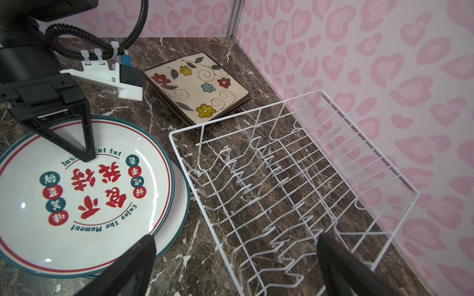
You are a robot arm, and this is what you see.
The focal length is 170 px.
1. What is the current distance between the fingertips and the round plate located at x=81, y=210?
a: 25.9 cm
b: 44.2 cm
a
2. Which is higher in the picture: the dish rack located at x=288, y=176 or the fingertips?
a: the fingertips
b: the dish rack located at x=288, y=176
b
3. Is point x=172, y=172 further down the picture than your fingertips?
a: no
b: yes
a
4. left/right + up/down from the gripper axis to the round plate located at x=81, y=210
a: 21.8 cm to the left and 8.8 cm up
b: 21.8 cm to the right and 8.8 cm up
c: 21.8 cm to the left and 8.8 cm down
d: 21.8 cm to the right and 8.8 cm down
c
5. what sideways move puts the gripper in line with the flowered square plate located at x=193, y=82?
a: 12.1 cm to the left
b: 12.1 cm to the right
a
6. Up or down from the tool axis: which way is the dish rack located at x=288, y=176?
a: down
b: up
a
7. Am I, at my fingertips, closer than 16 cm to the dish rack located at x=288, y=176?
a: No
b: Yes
a
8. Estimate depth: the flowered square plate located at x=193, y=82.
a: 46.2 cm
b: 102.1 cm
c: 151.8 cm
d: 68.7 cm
a
